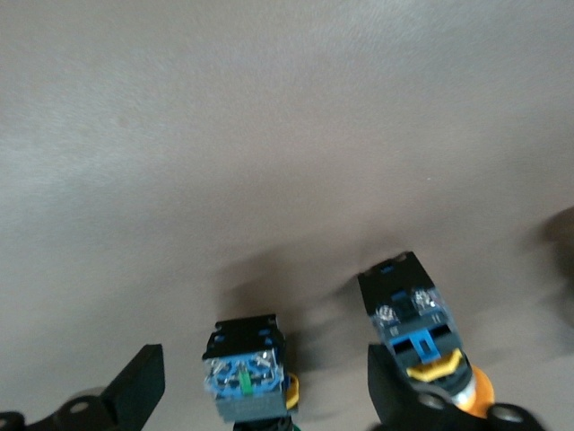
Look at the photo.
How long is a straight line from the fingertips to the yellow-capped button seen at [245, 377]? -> 0.6 inches
